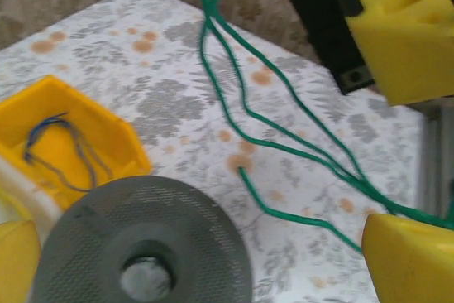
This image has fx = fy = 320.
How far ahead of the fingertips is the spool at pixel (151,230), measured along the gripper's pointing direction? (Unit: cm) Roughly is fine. Looks like 17 centimetres.
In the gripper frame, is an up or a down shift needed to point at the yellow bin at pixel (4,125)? Move down.
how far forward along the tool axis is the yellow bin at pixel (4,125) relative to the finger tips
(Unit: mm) 274 millimetres or so.
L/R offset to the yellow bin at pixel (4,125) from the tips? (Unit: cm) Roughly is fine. 23 centimetres left, approximately.
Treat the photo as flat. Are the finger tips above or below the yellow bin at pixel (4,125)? In the photo, the finger tips are below the yellow bin at pixel (4,125).
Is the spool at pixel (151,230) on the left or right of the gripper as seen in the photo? Pretty sure it's left.
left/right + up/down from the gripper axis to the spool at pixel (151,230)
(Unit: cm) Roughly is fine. The gripper should go 4 centimetres left and 17 centimetres down.
